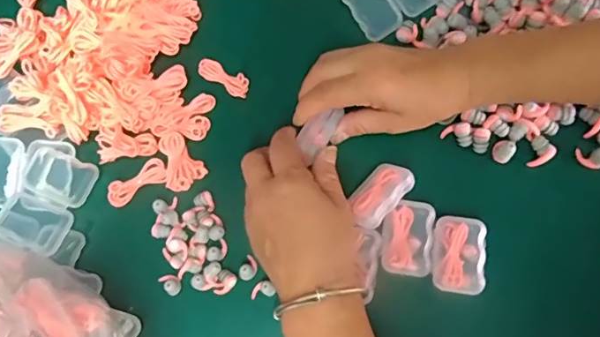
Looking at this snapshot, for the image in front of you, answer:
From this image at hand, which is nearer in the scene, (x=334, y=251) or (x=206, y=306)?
(x=334, y=251)

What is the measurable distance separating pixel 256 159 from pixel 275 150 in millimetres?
16

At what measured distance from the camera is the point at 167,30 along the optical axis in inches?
16.98

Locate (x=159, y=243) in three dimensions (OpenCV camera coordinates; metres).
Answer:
(-0.109, 0.058, 0.390)

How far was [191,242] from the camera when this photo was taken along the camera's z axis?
15.17 inches

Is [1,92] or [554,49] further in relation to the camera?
[1,92]

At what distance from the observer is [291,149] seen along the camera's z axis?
0.364m

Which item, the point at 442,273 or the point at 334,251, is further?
the point at 442,273

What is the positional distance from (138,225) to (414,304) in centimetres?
22.3

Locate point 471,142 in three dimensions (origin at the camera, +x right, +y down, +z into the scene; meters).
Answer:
(0.139, -0.021, 0.409)

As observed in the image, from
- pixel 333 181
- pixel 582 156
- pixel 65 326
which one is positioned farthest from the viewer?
pixel 582 156

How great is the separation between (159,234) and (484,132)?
27.0 cm

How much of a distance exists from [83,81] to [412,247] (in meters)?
0.287

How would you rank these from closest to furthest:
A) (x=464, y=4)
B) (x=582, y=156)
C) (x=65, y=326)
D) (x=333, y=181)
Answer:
(x=65, y=326) < (x=333, y=181) < (x=582, y=156) < (x=464, y=4)

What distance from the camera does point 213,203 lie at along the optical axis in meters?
0.398

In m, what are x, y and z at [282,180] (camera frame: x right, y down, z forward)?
(-0.012, 0.008, 0.341)

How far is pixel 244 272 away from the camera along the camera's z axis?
37.3 centimetres

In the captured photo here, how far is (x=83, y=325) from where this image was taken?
32.0cm

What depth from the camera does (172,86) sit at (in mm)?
415

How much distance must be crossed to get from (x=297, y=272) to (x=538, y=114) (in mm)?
238

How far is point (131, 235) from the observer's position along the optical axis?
39.4cm

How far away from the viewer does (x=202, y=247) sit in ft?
1.262

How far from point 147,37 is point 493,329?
361 millimetres
